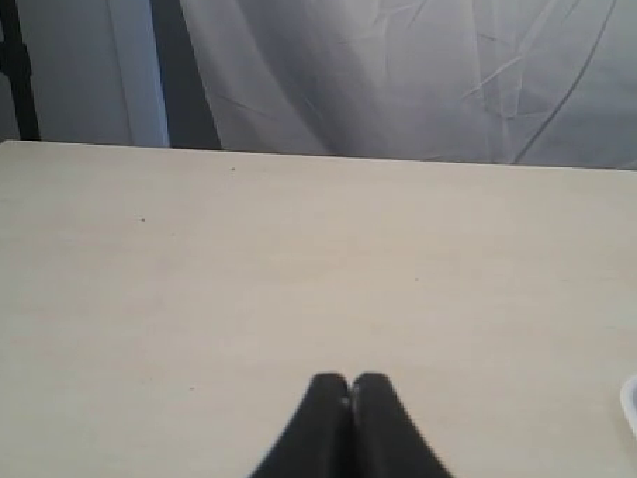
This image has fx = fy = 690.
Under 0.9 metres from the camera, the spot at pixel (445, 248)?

yes

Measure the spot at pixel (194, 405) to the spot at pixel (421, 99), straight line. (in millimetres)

535 millimetres

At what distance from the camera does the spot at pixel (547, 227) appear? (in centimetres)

56.4 centimetres

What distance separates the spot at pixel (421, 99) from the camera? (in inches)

32.1 inches

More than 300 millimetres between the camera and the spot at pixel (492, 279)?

yes

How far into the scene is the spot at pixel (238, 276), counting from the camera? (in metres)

0.503 metres

